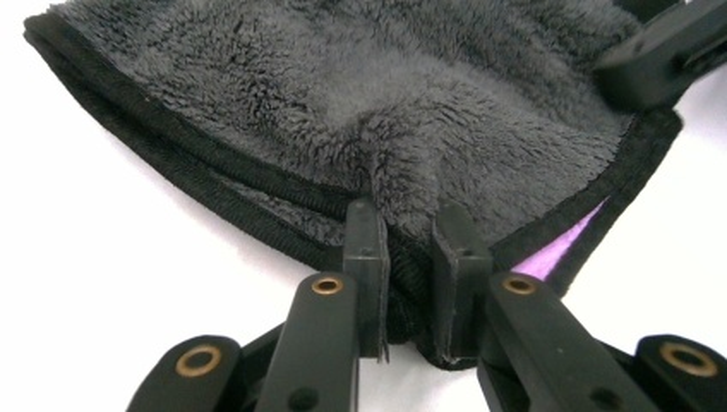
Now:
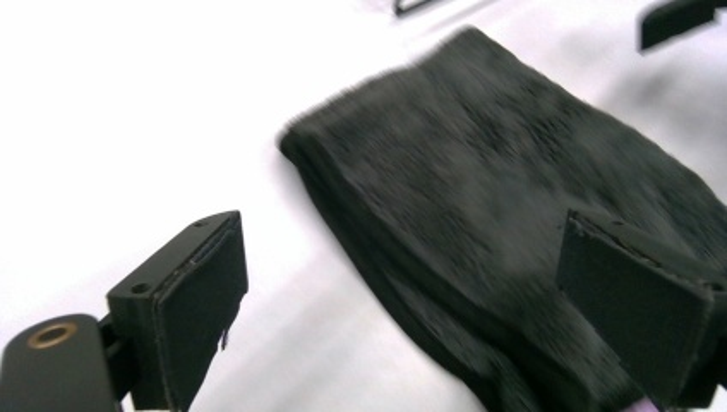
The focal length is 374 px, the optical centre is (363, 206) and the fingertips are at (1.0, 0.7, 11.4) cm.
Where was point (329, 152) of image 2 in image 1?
[88, 36]
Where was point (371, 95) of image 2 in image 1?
out of view
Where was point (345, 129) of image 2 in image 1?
[117, 7]
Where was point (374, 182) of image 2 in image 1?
[164, 69]
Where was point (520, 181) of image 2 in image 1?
[362, 44]
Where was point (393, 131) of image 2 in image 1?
[191, 3]
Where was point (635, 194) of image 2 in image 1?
[502, 35]
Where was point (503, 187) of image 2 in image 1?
[336, 54]
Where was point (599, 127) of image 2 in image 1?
out of view
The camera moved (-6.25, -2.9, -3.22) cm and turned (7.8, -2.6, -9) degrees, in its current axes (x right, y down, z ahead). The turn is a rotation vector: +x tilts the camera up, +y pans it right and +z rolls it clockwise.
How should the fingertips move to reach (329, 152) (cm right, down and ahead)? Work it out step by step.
In image 1: (88, 36)
Lens distortion: small
Corrected for the turn = (88, 36) rotated by (-7.8, 2.6, 9) degrees = (151, 62)
Shift in x = 151 - 329 = -178 px
Pixels from centre = 151 - 363 = -212 px
Depth = (focal length · move right - pixels from centre · move ahead) / shift = (374 · (-6.25) - (-212) · (-3.22)) / (-178) = (-2337.5 - 682.64) / (-178) = -3020.14 / (-178) = 17.0 cm
Right of the camera = (x - centre x) · depth / focal length = (329 - 363) · 17.0 / 374 = -1.5 cm
Down from the camera = (y - centre y) · depth / focal length = (152 - 206) · 17.0 / 374 = -2.5 cm
Offset = (right, down, depth) - fingertips = (-1.5, -2.5, 17.0) - (1.0, 0.7, 11.4) = (-2.5, -3.2, 5.6) cm
Is that point where the fingertips would close? no
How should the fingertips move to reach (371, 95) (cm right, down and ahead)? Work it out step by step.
In image 1: out of view, so can't triangulate
Estimated depth ≈ 19.9 cm
Right of the camera = (x - centre x) · depth / focal length = (371 - 363) · 19.9 / 374 = 0.4 cm
Down from the camera = (y - centre y) · depth / focal length = (95 - 206) · 19.9 / 374 = -5.9 cm
Offset = (right, down, depth) - fingertips = (0.4, -5.9, 19.9) - (1.0, 0.7, 11.4) = (-0.6, -6.6, 8.5) cm
Is that point where the fingertips would close? no
